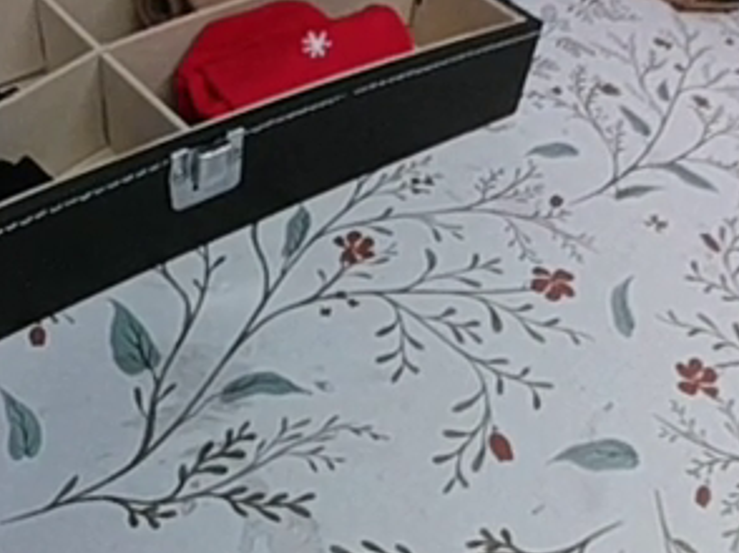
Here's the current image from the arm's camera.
Query: What's the distance from my viewpoint to point x=378, y=521, in cm? Roughly is fine.
Result: approximately 23 cm
Query: What's the distance from my viewpoint to point x=219, y=335, in cm? Roughly is fine.
Result: approximately 27 cm
Query: What's the distance from my viewpoint to point x=476, y=441, in cm? Roughly is fine.
Result: approximately 26 cm
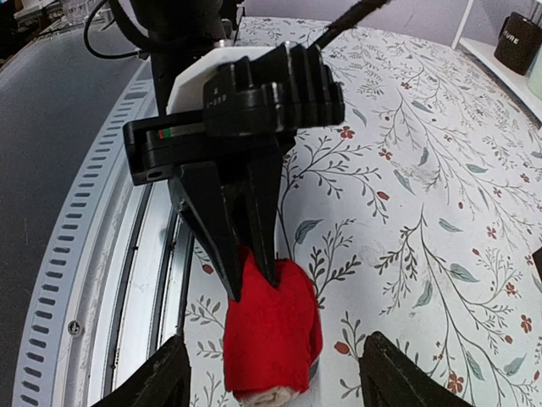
Query: What's the distance from my viewpoint to point x=454, y=370, in cm? Roughly is fine.
Result: approximately 15 cm
Query: What's the distance from my viewpoint to point x=223, y=90, in cm? Roughly is fine.
Result: approximately 8 cm
Query: What's the distance from my viewpoint to point x=25, y=270, in cm? Roughly is fine.
Result: approximately 17 cm
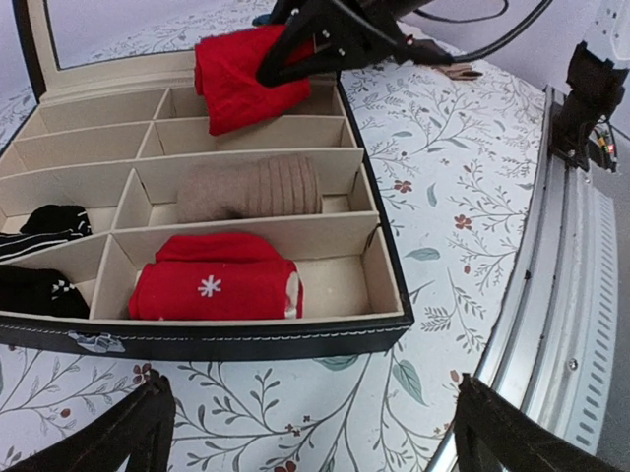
Query: What's the distance from my viewpoint to point x=576, y=117, in cm? Roughly is fine.
Result: approximately 37 cm
Query: What's the distance from my viewpoint to point x=535, y=269, in cm? Roughly is fine.
Result: approximately 25 cm
Query: What's the distance from my viewpoint to point x=404, y=390, in cm? Roughly is fine.
Result: approximately 18 cm
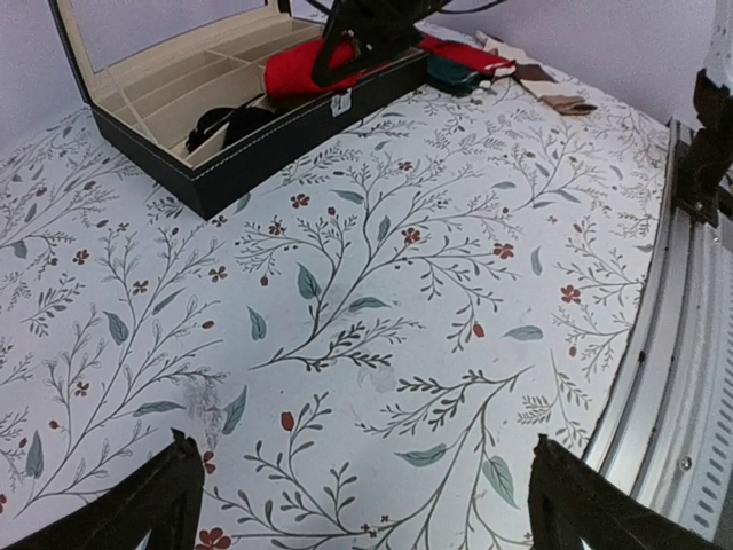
Query: What's the distance from my viewpoint to point x=377, y=452, in cm? Roughly is fine.
Result: approximately 20 cm
Query: What's the distance from my viewpoint to point x=249, y=16, in cm? Roughly is fine.
Result: approximately 48 cm
Query: What's the distance from my viewpoint to point x=528, y=397, in cm? Roughly is fine.
Result: approximately 22 cm
